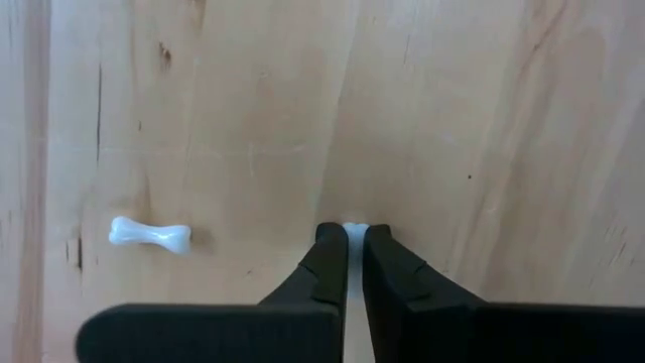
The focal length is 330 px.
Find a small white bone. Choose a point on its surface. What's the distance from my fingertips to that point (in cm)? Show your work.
Where the fingertips would meet: at (354, 241), depth ~ 11.0 cm
Small white bone: at (131, 232), depth ~ 8.7 cm
Forward = object depth - fingertip depth = 8.7 - 11.0 = -2.3 cm
Right of the fingertips ~ -6.2 cm
Down from the fingertips ~ -0.6 cm
Distance = sqrt(forward**2 + right**2 + down**2) = sqrt((-2.3)**2 + (-6.2)**2 + (-0.6)**2) = 6.6 cm
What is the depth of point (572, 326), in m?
0.035
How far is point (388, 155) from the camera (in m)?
0.083
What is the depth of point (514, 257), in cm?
9.1
